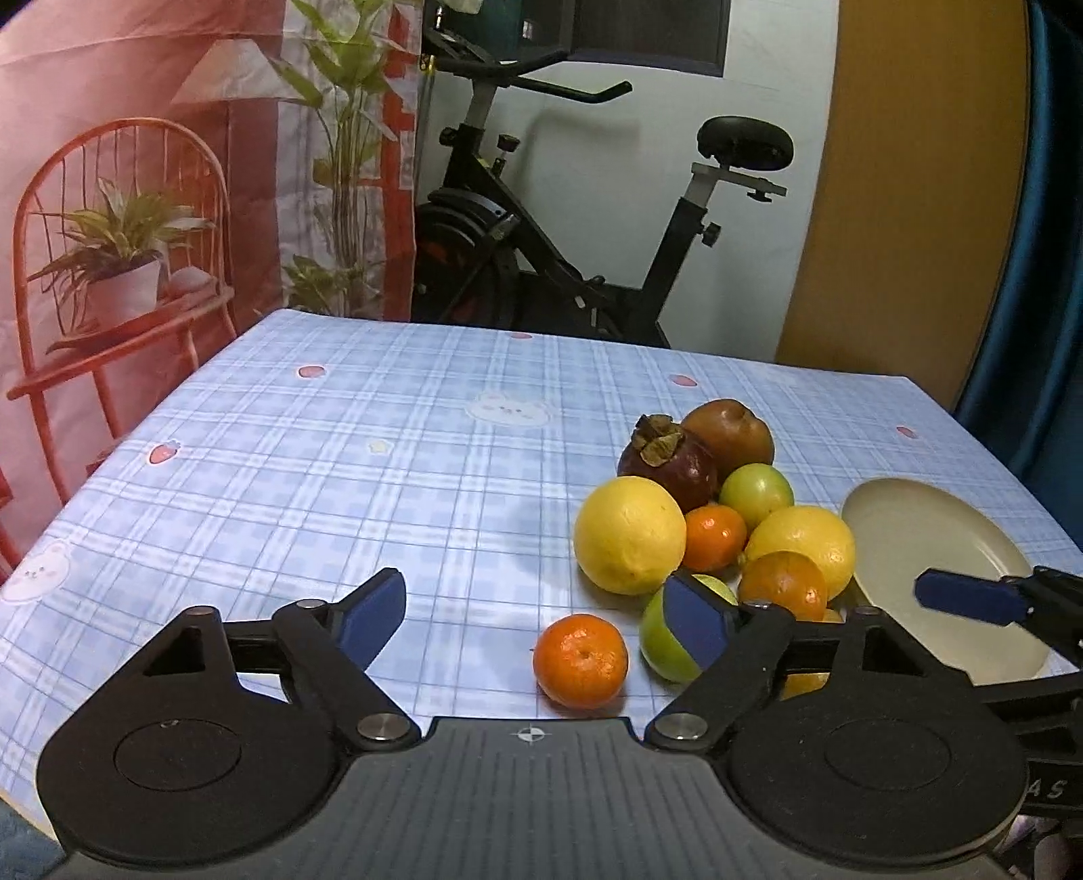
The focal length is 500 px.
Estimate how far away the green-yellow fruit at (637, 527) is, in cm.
23.9
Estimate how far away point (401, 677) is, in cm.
19.1
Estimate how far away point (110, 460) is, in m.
0.276
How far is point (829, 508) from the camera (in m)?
0.318
